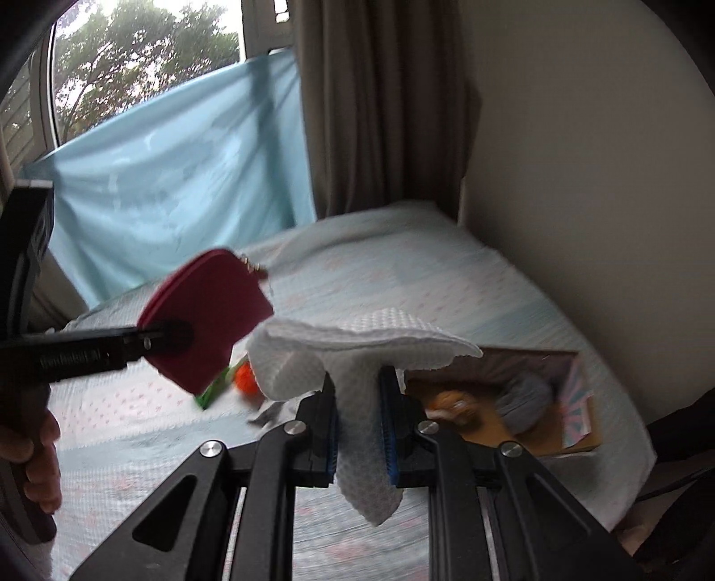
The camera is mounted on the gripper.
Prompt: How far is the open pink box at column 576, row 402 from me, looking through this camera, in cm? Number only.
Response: 30.7

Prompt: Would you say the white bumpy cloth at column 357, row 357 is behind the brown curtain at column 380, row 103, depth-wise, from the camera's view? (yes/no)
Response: No

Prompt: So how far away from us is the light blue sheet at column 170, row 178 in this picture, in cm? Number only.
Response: 73.6

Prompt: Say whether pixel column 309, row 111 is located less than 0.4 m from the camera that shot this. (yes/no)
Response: No

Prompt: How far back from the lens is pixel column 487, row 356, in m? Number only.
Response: 0.383

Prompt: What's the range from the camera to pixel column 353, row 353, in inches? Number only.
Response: 4.2

